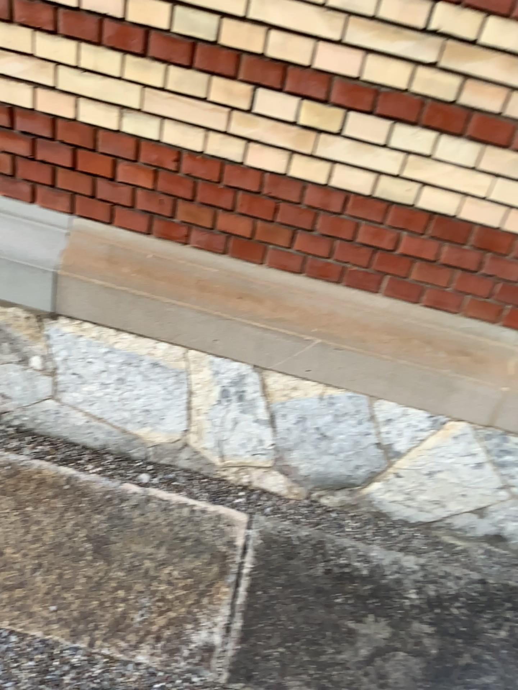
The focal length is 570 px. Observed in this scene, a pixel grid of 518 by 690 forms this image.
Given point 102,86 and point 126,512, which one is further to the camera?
point 126,512

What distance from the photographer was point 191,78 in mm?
1540

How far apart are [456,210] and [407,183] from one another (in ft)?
0.53

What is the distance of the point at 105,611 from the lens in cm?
162

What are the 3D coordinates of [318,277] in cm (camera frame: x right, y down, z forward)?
(19, -19, 178)

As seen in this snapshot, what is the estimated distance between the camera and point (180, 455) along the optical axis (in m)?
2.09

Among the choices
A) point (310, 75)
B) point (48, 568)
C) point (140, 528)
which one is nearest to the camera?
point (310, 75)

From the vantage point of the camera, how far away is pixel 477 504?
2029 millimetres

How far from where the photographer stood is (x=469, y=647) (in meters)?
1.77

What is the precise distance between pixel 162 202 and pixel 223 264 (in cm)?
27

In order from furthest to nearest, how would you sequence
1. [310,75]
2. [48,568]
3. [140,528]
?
[140,528] → [48,568] → [310,75]

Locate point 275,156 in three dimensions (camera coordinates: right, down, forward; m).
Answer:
(0.05, -0.52, 1.61)

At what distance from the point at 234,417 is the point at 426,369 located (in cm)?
66

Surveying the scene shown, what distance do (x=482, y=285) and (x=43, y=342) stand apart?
4.71ft

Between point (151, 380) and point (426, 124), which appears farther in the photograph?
point (151, 380)

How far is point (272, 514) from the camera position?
205 cm

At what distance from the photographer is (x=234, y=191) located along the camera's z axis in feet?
5.53

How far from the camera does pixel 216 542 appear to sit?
74.8 inches

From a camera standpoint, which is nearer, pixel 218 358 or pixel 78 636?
pixel 78 636

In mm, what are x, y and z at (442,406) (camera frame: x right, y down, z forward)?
(597, 225, 1837)

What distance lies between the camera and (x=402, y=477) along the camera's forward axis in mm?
2008

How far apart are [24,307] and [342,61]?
121 centimetres

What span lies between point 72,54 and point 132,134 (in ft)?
0.83
